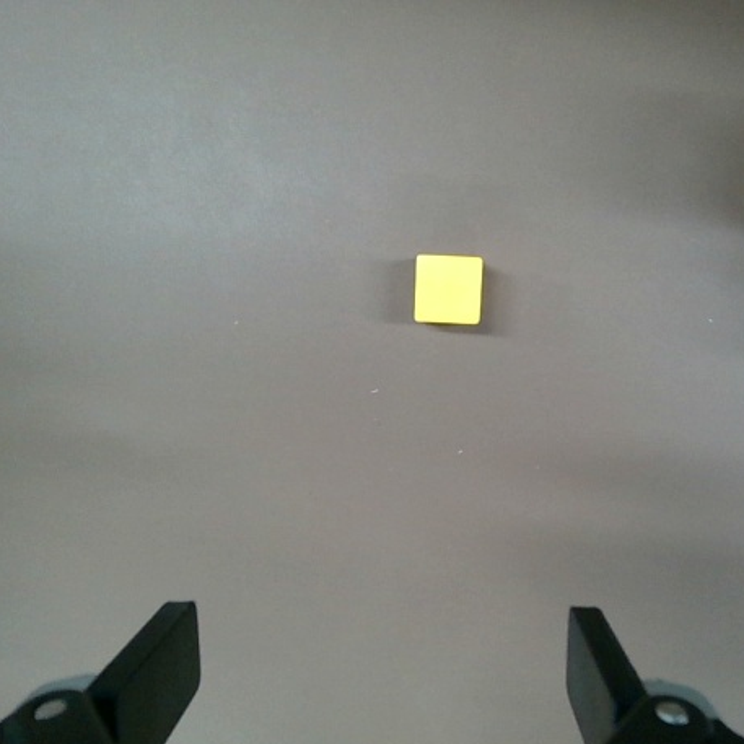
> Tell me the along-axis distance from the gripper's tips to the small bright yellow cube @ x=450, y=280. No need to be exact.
about 13in
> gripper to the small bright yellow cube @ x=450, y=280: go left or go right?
right
